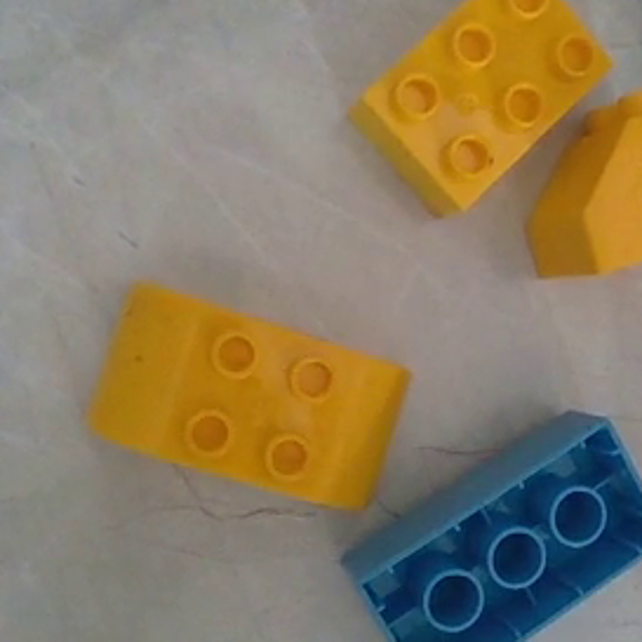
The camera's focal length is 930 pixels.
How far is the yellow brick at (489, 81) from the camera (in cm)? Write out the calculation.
True span ≈ 4.9 cm
Opposite edges: (398, 165), (569, 10)
Span in the image = sqrt((569 - 398)^2 + (165 - 10)^2) = 231 px
Depth = focal length * true span / span in the image = 930 * 4.9 / 231 = 19.7 cm
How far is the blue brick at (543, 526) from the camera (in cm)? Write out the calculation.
True span ≈ 6.5 cm
Opposite edges: (385, 631), (634, 467)
Span in the image = sqrt((634 - 385)^2 + (631 - 467)^2) = 298 px
Depth = focal length * true span / span in the image = 930 * 6.5 / 298 = 20.3 cm
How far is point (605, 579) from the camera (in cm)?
19.7
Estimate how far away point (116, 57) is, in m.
0.19
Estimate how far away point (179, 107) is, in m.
0.20
